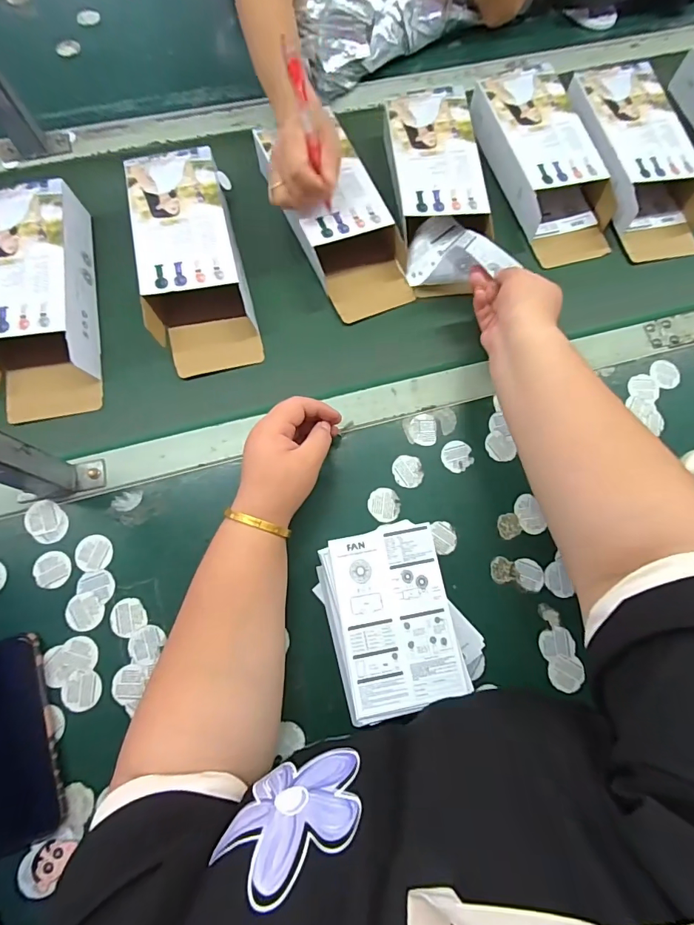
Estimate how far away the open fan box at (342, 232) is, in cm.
50.2
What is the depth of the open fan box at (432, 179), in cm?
51.8
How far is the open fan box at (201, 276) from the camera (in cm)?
48.0
